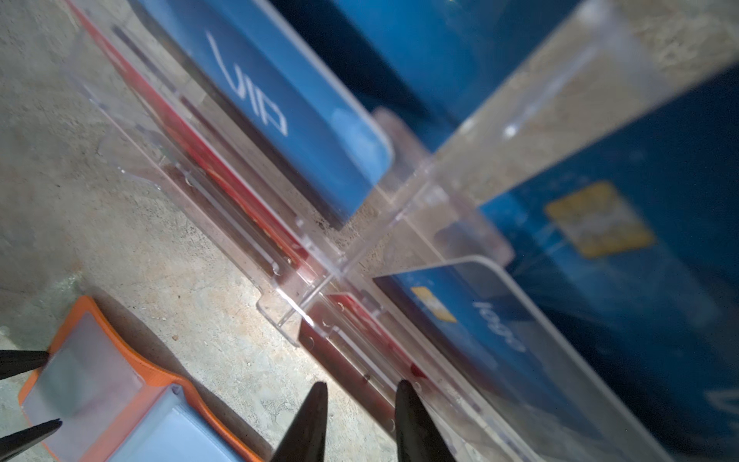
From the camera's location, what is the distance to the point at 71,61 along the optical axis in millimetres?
131

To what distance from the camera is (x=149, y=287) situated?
5.89 inches

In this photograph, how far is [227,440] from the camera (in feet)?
0.51

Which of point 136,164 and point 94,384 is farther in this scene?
point 94,384

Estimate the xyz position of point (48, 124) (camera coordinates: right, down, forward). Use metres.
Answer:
(-0.165, -0.063, 0.138)

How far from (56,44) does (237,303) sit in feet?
0.50

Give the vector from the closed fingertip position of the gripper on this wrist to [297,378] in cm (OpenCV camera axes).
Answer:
(-3.3, 2.0, 5.6)

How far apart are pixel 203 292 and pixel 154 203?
0.05 m

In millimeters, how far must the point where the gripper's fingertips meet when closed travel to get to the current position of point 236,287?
88

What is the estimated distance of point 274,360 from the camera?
150 millimetres

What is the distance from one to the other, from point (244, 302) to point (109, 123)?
0.11m

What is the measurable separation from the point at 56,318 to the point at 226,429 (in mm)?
124

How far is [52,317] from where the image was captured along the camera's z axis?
0.523 ft

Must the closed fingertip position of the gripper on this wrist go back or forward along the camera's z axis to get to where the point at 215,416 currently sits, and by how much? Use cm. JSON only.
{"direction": "forward", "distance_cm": 6.2}

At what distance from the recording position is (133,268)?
14.8 centimetres

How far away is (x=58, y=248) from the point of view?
0.494 ft

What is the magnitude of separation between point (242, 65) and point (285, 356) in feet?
0.43

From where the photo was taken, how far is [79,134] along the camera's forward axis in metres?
0.14

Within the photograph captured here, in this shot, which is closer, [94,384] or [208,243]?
[208,243]

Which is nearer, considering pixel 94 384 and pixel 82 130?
pixel 82 130

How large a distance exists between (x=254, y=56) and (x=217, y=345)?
14.6 centimetres

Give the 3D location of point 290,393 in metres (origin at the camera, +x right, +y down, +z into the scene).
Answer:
(-0.039, 0.080, 0.153)

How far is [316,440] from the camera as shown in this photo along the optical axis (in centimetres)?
6.5

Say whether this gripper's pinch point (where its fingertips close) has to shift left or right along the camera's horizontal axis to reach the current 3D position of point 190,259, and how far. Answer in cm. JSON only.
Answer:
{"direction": "left", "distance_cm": 9.2}

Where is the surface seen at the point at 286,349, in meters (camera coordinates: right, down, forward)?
(-0.040, 0.054, 0.148)
